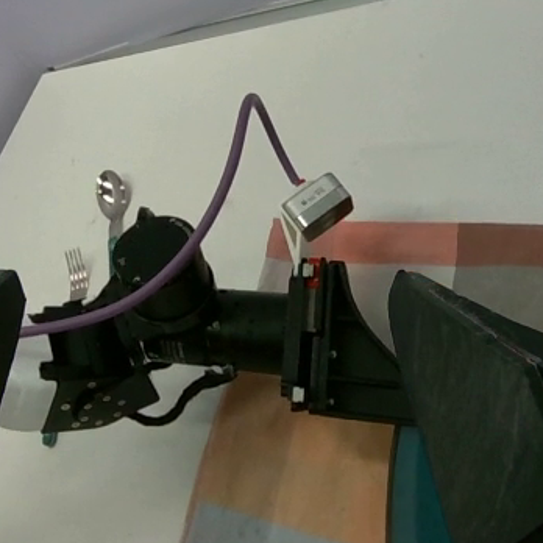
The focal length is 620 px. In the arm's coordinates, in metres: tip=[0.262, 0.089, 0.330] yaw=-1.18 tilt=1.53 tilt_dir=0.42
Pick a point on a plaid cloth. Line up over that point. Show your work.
Plaid cloth: at (292, 484)
Spot straight below the gripper: (497, 511)
Error right in the image ~ -0.134 m
Error up in the image ~ 0.031 m
Image right, in the arm's axes = (cos(yaw), sin(yaw)) = (cos(-1.18), sin(-1.18)) = (0.381, -0.925)
Image up, in the arm's axes = (-sin(yaw), cos(yaw)) = (0.925, 0.381)
Move = error right * image right + error up * image up = -0.134 * (0.381, -0.925) + 0.031 * (0.925, 0.381) = (-0.022, 0.136) m
Target = tip + move = (0.262, 0.089) + (-0.022, 0.136) = (0.240, 0.225) m
Distance to move = sqrt((-0.022)**2 + 0.136**2) = 0.138 m
Lined up before the move (within 0.02 m)? 0.138 >= 0.02, so no
